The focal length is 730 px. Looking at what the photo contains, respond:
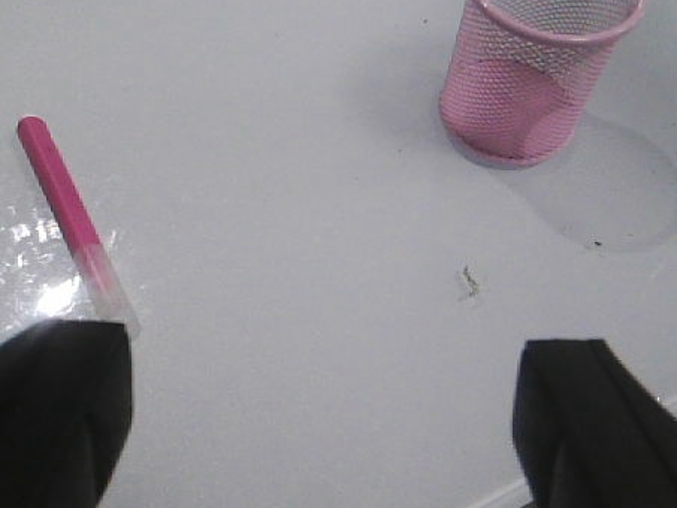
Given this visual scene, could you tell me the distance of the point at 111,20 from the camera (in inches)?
18.22

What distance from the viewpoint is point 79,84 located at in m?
0.434

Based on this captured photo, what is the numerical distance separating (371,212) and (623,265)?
0.136 m

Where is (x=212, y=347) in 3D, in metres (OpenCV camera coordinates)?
(-0.060, 0.045, 0.356)

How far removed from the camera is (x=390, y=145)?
0.423 metres

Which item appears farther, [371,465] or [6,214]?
[6,214]

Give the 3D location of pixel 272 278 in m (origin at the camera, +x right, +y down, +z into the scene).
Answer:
(-0.034, 0.013, 0.376)

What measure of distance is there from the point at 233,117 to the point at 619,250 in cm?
22.8

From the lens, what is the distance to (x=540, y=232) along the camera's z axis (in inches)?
15.66

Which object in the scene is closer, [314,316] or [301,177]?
[314,316]

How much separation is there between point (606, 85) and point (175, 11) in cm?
27.8

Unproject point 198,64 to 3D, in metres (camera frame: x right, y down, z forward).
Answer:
(-0.087, -0.117, 0.447)

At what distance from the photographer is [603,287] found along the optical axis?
0.383m

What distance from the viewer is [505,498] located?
1.077 ft

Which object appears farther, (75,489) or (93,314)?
(93,314)

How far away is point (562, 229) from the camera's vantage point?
0.399 metres

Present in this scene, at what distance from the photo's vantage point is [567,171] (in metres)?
0.420

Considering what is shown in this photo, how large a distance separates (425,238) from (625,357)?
4.49 inches

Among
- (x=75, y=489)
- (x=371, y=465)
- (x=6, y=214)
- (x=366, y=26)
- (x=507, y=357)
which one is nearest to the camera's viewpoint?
(x=75, y=489)

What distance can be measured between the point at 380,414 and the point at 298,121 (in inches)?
7.07

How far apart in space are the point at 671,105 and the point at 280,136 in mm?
241

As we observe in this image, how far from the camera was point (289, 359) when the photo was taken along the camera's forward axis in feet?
1.163

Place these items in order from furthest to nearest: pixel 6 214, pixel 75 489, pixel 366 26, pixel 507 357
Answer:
pixel 366 26 > pixel 6 214 > pixel 507 357 > pixel 75 489
